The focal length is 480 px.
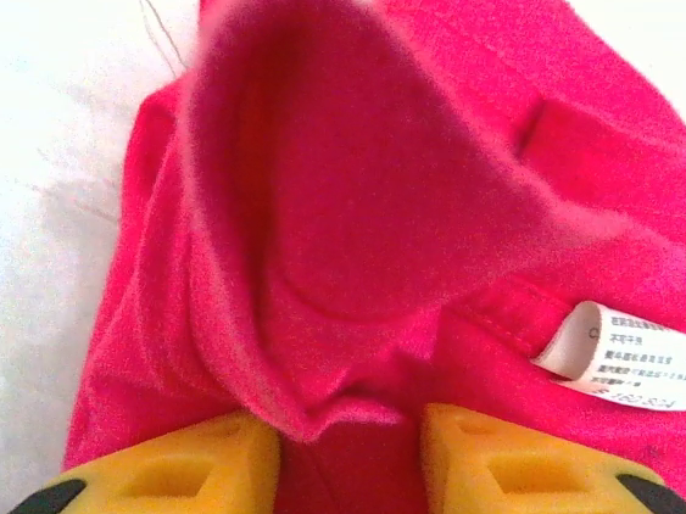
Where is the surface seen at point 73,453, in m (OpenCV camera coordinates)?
(-0.046, 0.034, 0.082)

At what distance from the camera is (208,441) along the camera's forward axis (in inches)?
2.89

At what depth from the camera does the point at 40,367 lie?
8.5cm

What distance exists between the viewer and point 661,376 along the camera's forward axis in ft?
0.273

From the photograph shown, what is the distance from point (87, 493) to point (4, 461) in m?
0.036

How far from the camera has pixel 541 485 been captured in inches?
2.78

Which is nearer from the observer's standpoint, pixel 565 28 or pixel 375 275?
pixel 375 275

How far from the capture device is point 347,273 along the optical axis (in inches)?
2.86

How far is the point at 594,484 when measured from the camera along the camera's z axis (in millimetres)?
61

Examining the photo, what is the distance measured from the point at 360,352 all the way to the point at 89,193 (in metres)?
0.056

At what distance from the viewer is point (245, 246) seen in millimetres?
73

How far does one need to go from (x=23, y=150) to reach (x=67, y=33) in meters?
0.022

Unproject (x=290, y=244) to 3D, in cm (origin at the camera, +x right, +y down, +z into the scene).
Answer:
(-0.8, -0.2, 7.2)

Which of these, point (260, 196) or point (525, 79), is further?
point (525, 79)

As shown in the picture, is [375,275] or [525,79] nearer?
[375,275]

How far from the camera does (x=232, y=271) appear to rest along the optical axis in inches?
2.79

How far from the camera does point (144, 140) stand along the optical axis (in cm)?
8.4

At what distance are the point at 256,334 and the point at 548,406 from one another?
5.3 cm

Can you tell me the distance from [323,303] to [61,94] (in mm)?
59

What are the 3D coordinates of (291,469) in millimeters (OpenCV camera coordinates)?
(-9, 38, 86)
